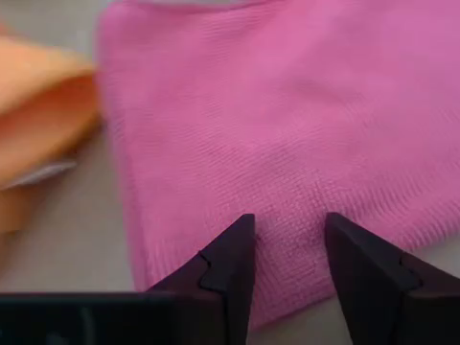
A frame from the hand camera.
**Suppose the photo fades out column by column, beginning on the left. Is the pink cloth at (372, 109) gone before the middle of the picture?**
no

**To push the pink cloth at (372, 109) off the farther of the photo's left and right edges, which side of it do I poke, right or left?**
right

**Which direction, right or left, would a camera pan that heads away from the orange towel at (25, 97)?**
right

